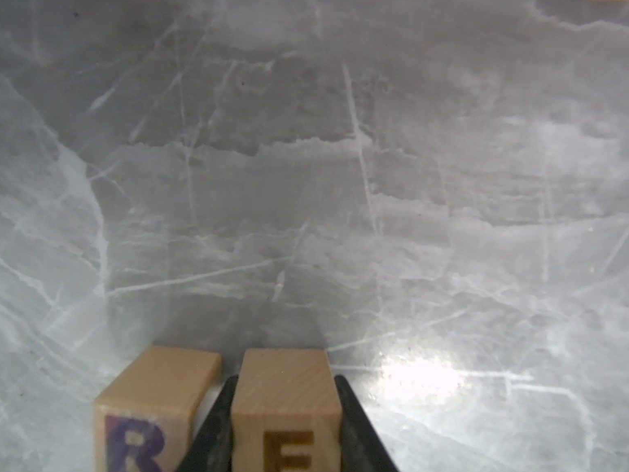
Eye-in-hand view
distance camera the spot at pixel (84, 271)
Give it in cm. 9.4
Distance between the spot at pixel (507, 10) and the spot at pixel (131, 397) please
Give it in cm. 14.9
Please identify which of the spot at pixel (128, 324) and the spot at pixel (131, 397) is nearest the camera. spot at pixel (131, 397)
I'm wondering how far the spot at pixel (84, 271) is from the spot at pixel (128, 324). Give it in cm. 2.4
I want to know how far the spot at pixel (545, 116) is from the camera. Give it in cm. 8.9
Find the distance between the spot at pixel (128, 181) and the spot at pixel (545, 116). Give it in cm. 13.5
